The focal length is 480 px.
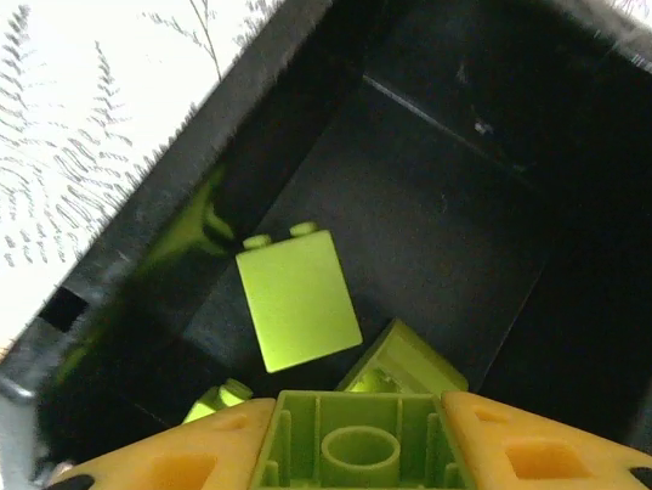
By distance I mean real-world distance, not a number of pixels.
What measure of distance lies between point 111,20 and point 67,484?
0.173 metres

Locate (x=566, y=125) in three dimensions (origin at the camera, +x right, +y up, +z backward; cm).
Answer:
(7.3, 3.6, -13.9)

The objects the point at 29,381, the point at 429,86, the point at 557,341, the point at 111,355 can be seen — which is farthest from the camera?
the point at 429,86

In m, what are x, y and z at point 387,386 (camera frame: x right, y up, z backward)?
(0.019, -0.042, -0.143)

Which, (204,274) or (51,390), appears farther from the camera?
(204,274)

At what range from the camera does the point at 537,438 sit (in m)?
0.070

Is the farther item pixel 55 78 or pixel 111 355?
pixel 55 78

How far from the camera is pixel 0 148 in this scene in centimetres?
17.2

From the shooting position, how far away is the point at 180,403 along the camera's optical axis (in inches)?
6.27

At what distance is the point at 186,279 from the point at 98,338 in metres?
0.035

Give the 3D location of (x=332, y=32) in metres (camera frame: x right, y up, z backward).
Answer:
(0.002, 0.051, -0.114)

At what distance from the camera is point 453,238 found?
0.174 meters

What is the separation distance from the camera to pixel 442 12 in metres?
0.129

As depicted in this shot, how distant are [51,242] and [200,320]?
59 mm

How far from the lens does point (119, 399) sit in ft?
0.457

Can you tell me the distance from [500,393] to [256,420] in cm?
9.8

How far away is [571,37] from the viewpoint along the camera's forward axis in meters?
0.111

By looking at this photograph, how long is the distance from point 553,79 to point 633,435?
9.1cm

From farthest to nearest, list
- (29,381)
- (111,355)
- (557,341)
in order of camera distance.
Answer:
(557,341)
(111,355)
(29,381)

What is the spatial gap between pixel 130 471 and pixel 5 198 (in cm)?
14.1

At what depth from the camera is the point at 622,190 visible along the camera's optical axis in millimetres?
147

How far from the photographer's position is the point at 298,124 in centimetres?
13.7

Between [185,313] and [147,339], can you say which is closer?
[147,339]
